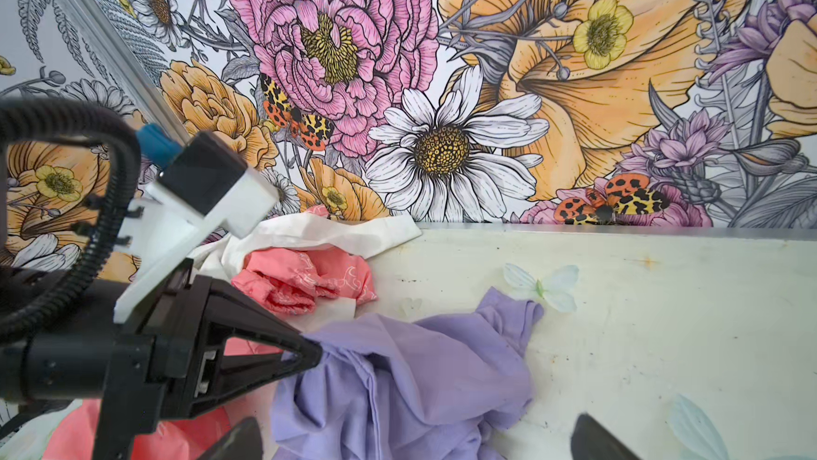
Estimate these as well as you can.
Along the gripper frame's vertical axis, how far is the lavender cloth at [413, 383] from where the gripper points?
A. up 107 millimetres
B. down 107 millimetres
B.
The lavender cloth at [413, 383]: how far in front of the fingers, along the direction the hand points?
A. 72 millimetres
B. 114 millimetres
B.
